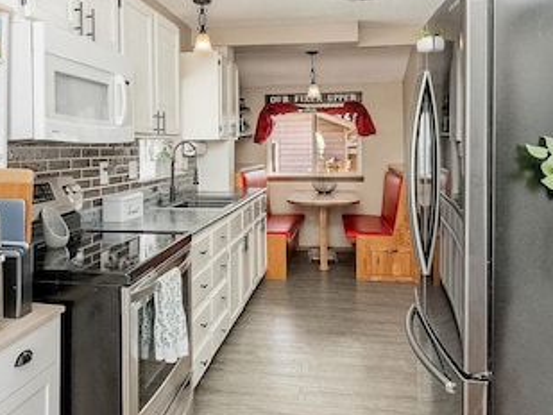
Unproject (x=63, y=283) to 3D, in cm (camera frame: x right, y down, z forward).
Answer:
(-76, 26, 181)

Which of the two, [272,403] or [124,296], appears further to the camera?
[272,403]

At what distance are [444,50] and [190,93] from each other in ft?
9.44

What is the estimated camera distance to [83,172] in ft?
9.45

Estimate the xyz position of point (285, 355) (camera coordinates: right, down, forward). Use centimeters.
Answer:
(4, 96, 354)

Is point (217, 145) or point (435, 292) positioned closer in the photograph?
point (435, 292)

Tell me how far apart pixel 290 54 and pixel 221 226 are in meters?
2.90

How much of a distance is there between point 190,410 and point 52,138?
150 centimetres

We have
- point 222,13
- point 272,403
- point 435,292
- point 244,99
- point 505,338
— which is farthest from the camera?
point 244,99

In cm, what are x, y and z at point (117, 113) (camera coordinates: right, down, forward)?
(-79, -47, 245)

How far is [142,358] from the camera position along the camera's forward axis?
1992mm

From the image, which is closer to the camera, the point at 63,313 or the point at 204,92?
the point at 63,313

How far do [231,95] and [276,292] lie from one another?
1944mm

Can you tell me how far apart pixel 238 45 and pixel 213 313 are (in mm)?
2615

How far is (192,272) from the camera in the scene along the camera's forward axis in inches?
105

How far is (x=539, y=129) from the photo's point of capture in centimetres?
147

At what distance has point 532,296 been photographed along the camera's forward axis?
1.53 metres

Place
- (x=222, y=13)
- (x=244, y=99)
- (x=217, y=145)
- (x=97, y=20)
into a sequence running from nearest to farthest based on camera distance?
(x=97, y=20) < (x=222, y=13) < (x=217, y=145) < (x=244, y=99)

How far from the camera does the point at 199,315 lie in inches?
113

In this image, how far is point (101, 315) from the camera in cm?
180

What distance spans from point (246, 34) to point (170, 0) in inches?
39.4

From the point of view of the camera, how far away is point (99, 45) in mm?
2222

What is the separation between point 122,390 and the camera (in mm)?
1803
